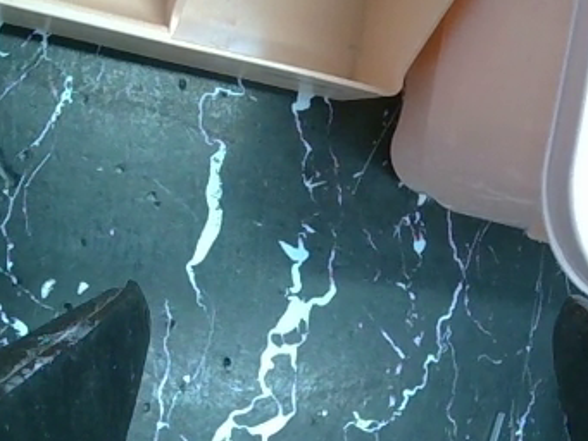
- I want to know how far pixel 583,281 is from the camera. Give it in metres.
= 0.178
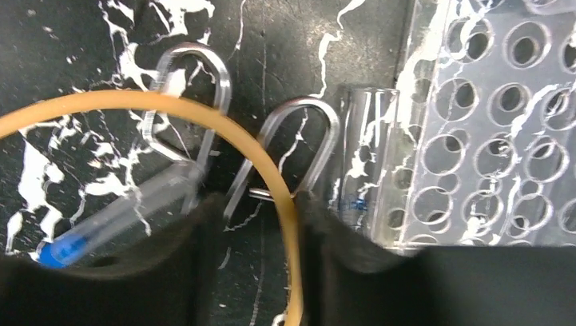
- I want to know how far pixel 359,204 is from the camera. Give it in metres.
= 0.159
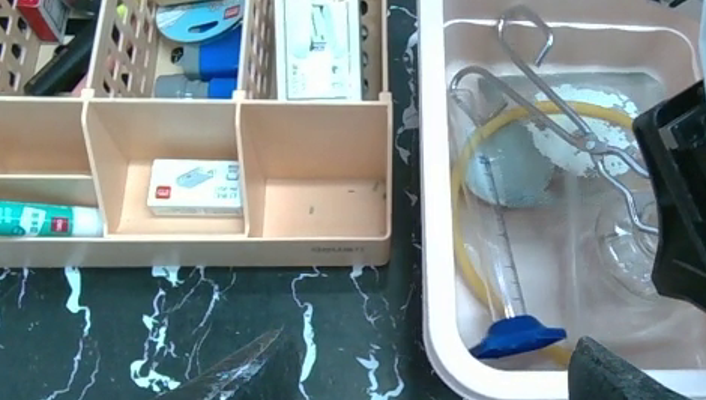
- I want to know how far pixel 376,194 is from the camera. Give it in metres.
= 0.437
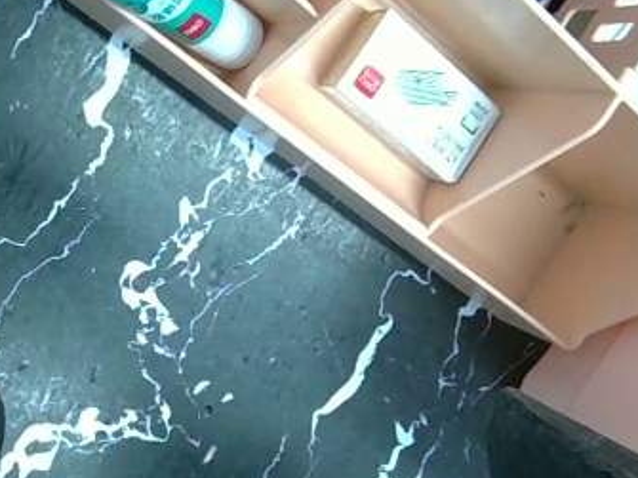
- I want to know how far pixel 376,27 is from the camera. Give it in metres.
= 0.264
